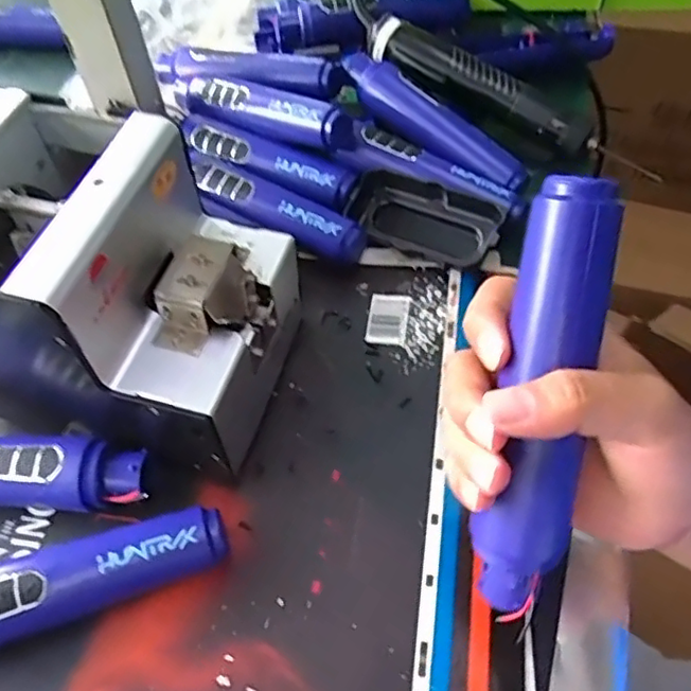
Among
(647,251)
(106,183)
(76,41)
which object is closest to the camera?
(106,183)

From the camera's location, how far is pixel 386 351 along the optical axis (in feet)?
1.37

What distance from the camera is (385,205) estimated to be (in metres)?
0.48

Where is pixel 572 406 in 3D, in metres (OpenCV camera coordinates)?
(0.078, 0.021, 0.220)

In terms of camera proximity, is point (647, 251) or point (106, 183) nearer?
point (106, 183)

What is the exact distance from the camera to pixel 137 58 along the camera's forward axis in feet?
1.61

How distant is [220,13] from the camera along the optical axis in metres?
0.64

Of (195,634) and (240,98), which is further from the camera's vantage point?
(240,98)

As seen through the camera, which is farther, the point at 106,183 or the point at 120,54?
the point at 120,54

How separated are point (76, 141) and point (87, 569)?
0.732 feet

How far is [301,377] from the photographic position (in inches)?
16.05

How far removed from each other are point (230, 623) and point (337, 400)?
0.14 meters

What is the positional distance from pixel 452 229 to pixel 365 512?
21.8 centimetres

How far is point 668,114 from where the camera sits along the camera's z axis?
4.026 ft

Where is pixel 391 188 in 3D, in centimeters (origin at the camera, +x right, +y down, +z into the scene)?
(3.4, -11.7, 48.0)

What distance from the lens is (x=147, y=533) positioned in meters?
0.32

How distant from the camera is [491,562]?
0.27 metres

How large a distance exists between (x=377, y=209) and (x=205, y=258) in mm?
182

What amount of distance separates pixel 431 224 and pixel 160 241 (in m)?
0.20

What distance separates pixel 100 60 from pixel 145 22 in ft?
0.58

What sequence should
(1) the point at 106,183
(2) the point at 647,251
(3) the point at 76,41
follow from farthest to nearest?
(2) the point at 647,251
(3) the point at 76,41
(1) the point at 106,183

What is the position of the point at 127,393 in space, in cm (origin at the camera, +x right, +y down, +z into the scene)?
(-10.5, 2.3, 31.3)

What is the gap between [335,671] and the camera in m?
0.31
